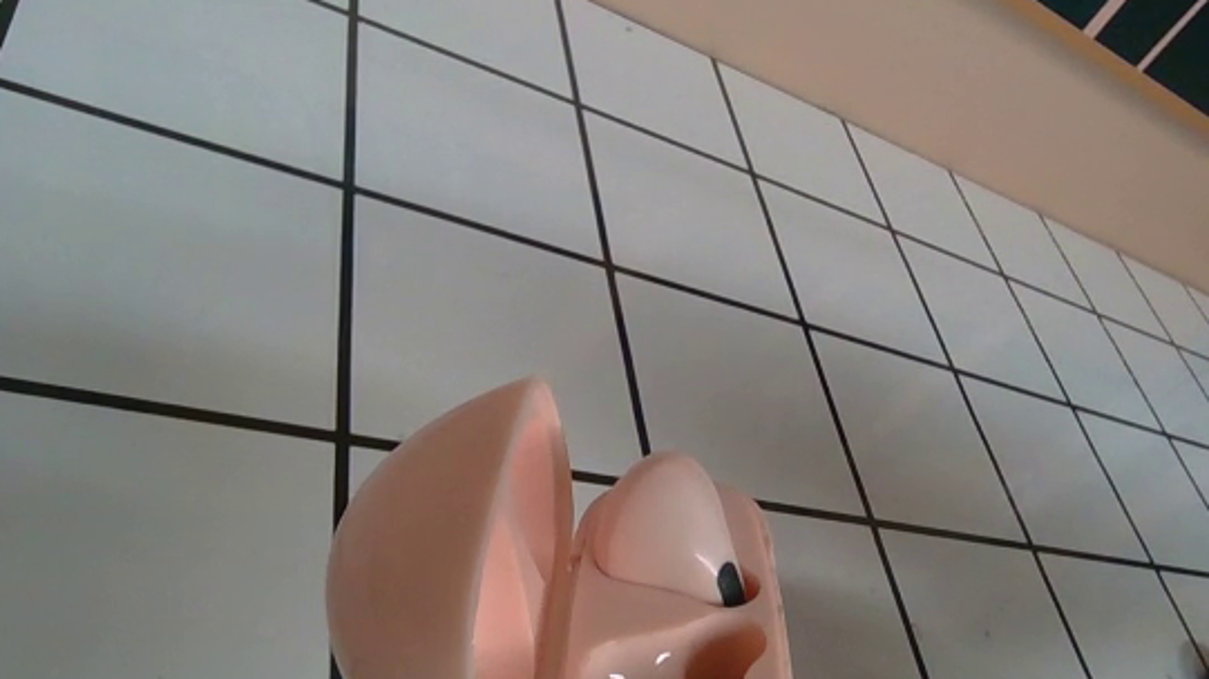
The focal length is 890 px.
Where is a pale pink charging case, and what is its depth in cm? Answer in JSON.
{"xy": [494, 653], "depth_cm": 7.0}
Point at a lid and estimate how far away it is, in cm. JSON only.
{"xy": [454, 539], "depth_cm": 6.7}
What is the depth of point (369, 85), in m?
0.327
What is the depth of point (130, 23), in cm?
28.1
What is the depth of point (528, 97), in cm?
37.8
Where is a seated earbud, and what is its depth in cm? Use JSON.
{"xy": [662, 534], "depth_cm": 8.4}
